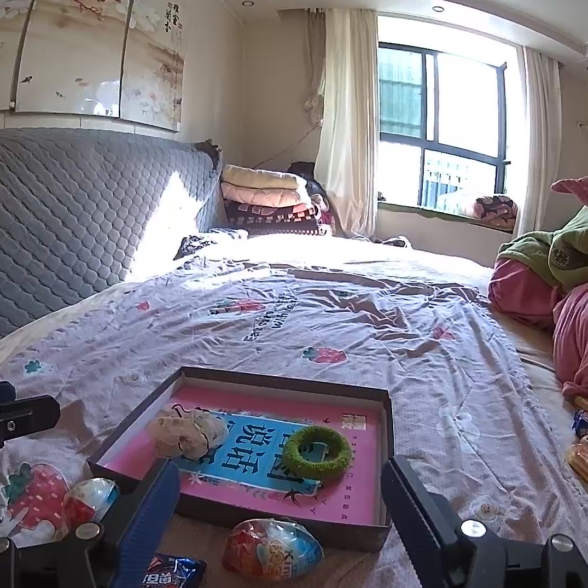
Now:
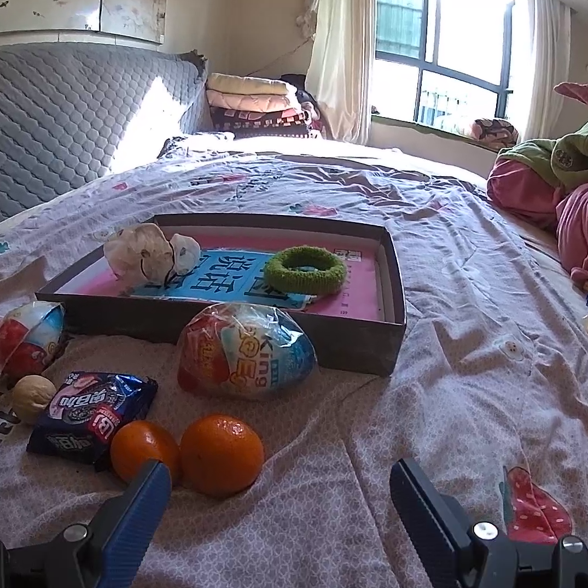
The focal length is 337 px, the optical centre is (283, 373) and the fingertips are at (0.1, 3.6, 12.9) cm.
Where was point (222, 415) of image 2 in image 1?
out of view
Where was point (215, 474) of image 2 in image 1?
out of view
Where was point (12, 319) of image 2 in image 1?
[78, 500]
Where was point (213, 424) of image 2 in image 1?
out of view
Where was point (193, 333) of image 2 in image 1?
[236, 545]
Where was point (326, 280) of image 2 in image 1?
[334, 470]
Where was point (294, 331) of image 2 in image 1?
[307, 540]
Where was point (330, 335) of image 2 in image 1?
[333, 533]
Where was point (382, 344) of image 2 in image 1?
[372, 537]
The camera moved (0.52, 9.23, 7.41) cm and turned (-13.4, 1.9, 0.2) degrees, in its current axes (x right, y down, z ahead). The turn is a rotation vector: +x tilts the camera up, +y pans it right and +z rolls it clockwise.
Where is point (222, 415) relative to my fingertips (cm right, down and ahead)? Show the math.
Match in image 1: out of view, so can't triangulate
Depth ≈ 15.7 cm
Right of the camera = (x - centre x) * depth / focal length = (222 - 283) * 15.7 / 337 = -2.8 cm
Down from the camera = (y - centre y) * depth / focal length = (415 - 373) * 15.7 / 337 = 2.0 cm
Offset = (right, down, depth) - fingertips = (-2.8, 2.0, 15.7) - (0.1, 3.6, 12.9) = (-2.9, -1.6, 2.8) cm
Between the fingers? no
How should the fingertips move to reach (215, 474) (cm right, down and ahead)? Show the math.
Match in image 1: out of view, so can't triangulate
Depth ≈ 14.5 cm
Right of the camera ≈ -3.0 cm
Down from the camera ≈ 4.6 cm
Offset = (right, down, depth) - fingertips = (-3.0, 4.6, 14.5) - (0.1, 3.6, 12.9) = (-3.1, 1.0, 1.6) cm
Between the fingers? maybe
